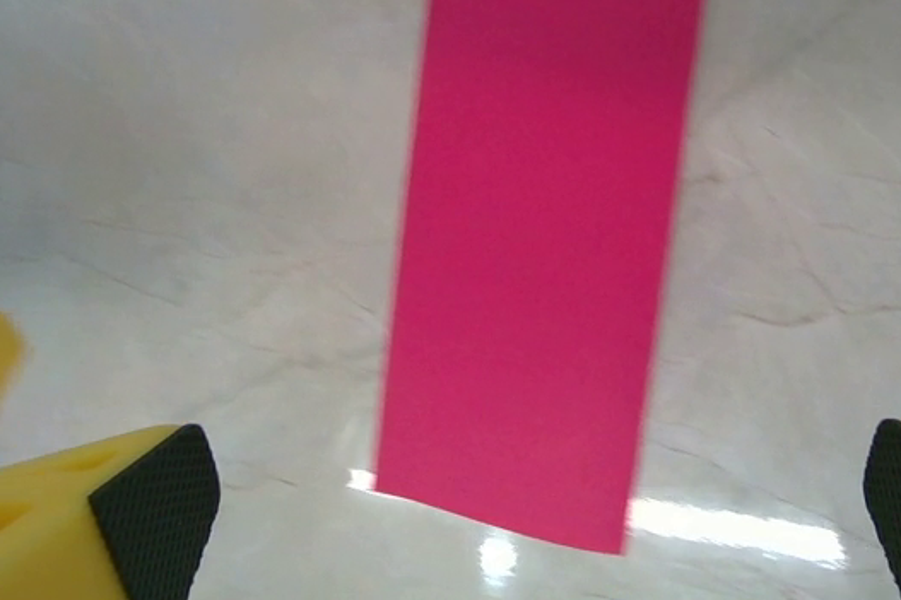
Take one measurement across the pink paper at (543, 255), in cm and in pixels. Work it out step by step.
Physical span ≈ 9.2 cm
Edge pixels: (405, 237), (662, 272)
Apparent span = √((662 - 405)² + (272 - 237)²) = 259 px
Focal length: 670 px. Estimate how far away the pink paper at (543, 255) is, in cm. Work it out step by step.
Depth = focal length × physical span / apparent span = 670 × 9.2 / 259 = 23.8 cm
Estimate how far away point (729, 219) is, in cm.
22.0
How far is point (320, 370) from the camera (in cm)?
25.2
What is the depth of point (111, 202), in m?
0.270
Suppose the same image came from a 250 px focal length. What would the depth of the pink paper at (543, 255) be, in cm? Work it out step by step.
Depth = focal length × physical span / apparent span = 250 × 9.2 / 259 = 8.9 cm
